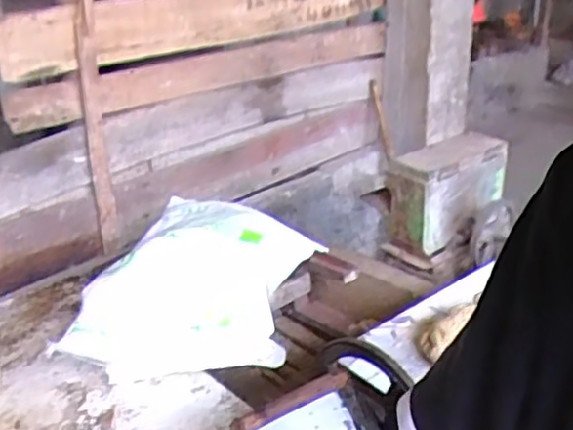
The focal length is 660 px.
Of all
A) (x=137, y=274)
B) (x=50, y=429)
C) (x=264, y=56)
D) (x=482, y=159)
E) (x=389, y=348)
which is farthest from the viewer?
(x=264, y=56)

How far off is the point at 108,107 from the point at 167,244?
1.495 feet

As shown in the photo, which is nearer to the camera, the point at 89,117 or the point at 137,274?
the point at 137,274

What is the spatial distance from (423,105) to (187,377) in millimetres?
1404

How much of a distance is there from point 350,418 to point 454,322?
25.2cm

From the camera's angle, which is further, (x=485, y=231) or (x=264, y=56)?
(x=264, y=56)

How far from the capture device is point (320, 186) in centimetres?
240.0

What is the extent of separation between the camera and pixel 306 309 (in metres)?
1.792

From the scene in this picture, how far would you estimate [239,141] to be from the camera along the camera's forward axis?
6.932ft

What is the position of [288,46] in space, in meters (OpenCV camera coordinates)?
(0.006, -0.521, 2.037)

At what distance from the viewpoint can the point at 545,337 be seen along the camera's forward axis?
30.9cm

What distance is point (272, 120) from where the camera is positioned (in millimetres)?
2160

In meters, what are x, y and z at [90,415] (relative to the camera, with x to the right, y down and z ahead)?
(-0.388, 0.397, 1.296)

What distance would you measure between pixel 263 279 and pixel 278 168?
77.1 centimetres

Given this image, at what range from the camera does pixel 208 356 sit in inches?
54.49

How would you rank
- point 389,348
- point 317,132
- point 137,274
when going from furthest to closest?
point 317,132
point 137,274
point 389,348

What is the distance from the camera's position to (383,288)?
1.838 meters

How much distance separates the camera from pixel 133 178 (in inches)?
74.70

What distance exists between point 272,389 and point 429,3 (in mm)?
1420

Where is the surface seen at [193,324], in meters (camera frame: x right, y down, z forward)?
(-0.199, 0.236, 1.412)

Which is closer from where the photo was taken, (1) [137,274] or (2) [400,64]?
(1) [137,274]

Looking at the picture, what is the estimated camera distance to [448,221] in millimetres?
1693

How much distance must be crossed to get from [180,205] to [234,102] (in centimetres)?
38.5
